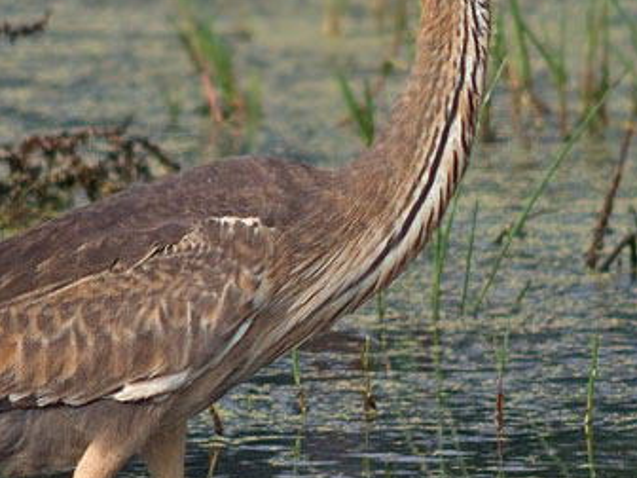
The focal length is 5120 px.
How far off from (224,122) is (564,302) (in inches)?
113

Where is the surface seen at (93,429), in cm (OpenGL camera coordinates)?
(-44, -37, -1008)

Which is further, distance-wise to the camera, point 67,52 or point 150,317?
point 67,52

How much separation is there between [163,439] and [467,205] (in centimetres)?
529

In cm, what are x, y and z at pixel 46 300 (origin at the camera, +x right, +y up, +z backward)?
(-54, -12, -1015)

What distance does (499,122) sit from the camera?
1740cm

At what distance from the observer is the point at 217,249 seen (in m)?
9.99

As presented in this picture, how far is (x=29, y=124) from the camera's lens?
1700 cm

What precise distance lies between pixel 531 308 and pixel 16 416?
3.64 m

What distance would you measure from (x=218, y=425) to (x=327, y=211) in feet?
5.60

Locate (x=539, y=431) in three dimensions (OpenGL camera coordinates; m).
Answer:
(0.50, -0.44, -11.62)

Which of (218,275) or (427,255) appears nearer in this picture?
(218,275)

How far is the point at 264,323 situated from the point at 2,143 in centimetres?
648

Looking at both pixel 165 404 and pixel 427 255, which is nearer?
pixel 165 404

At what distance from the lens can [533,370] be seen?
1255 cm

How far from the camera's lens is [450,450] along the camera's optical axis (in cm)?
1139

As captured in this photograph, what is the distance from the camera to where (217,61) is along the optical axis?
52.4ft

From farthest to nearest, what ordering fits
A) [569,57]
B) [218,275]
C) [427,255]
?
[569,57] → [427,255] → [218,275]

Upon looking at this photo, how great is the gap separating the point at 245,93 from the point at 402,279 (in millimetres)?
2818

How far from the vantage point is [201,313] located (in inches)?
390

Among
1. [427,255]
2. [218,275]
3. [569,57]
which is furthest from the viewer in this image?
[569,57]

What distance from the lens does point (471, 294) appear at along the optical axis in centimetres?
1380

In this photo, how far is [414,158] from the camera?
10.2m
